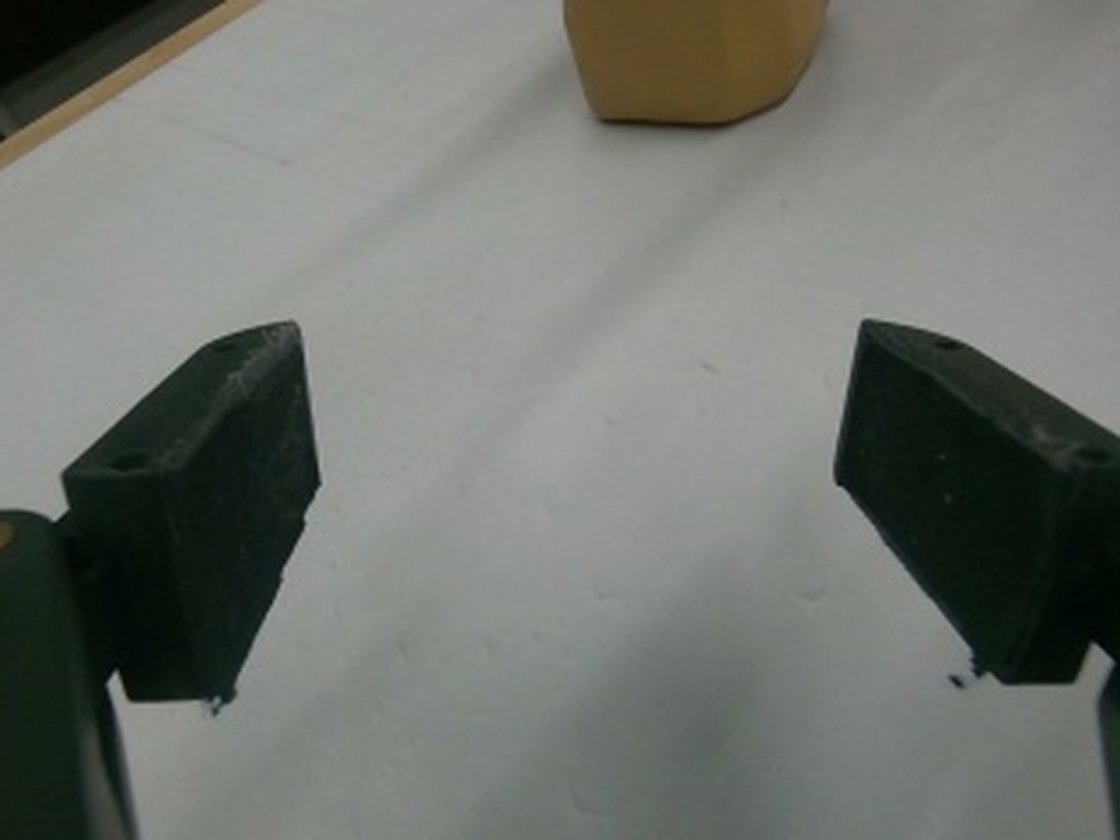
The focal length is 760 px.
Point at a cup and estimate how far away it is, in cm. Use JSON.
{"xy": [694, 54], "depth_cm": 20.3}
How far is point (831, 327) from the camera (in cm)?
16.6
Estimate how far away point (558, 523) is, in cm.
15.2
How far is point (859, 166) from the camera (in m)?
0.196
